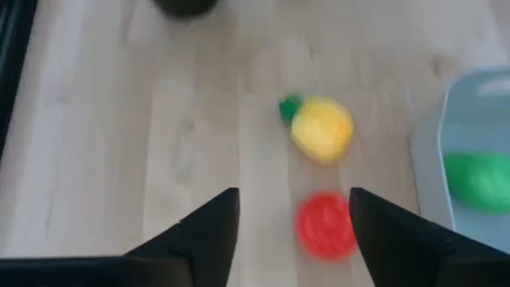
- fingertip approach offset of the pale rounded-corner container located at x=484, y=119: 15.8cm
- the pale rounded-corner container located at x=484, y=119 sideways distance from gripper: 19.2cm to the right
